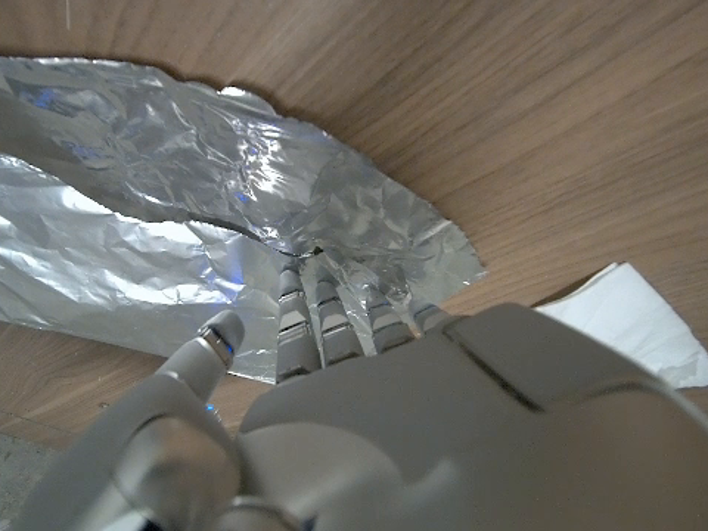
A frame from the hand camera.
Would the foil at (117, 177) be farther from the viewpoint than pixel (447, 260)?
no
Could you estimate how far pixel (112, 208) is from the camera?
I'd say 15.1 cm.
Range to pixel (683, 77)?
Looks like 13.2 cm.
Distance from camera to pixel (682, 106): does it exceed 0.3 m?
no
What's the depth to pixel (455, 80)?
About 12.8 cm.
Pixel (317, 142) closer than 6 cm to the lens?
no
